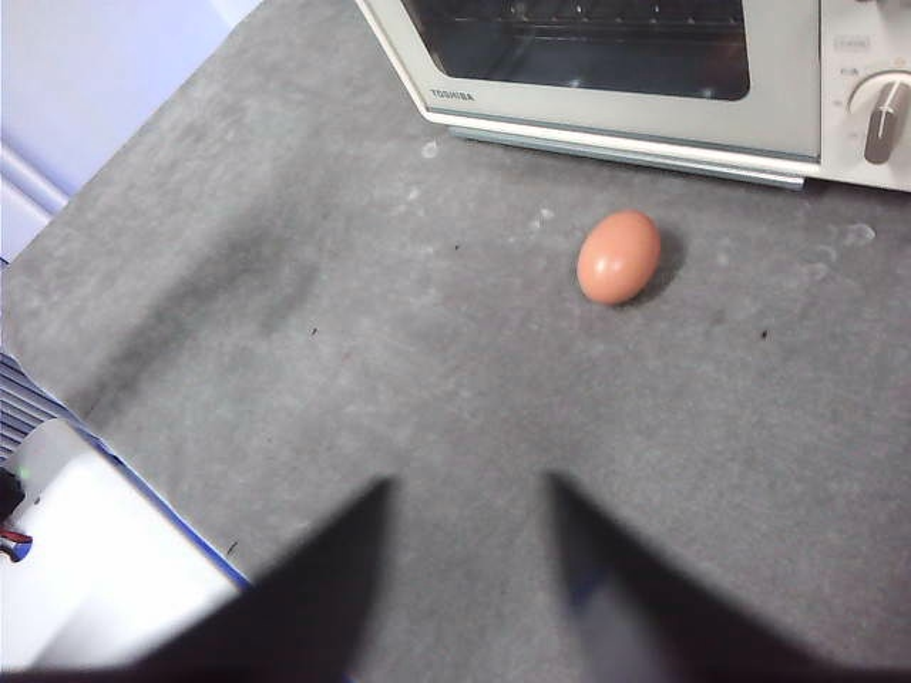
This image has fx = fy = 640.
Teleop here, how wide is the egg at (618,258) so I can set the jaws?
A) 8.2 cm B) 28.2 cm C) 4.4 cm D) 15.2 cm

C

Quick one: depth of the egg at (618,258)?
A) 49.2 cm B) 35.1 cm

B

